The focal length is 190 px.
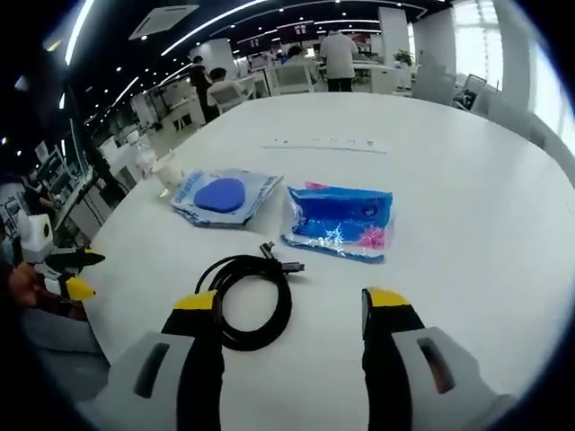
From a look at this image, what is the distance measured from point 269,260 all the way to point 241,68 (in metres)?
4.150

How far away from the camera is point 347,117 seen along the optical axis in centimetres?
50.5

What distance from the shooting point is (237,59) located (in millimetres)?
2917

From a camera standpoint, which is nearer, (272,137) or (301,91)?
(272,137)

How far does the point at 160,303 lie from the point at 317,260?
0.739 ft

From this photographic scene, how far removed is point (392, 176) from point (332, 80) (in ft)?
8.238

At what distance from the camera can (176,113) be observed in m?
3.857

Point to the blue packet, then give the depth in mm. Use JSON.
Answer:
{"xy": [341, 221], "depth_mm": 231}

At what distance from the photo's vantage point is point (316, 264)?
0.682 ft

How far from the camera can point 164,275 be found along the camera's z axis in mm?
231

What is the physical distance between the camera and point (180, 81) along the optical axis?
11.631ft

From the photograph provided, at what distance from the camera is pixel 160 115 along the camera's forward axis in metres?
3.932

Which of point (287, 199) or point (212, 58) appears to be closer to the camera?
point (287, 199)

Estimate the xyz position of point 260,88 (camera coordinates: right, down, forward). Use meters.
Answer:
(-0.575, -2.366, 3.014)

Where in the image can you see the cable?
[249, 301]

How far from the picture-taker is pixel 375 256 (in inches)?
7.73

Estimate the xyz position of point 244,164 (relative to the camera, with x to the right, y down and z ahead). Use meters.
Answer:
(-0.100, -0.106, 0.401)

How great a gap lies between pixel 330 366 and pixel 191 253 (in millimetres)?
236
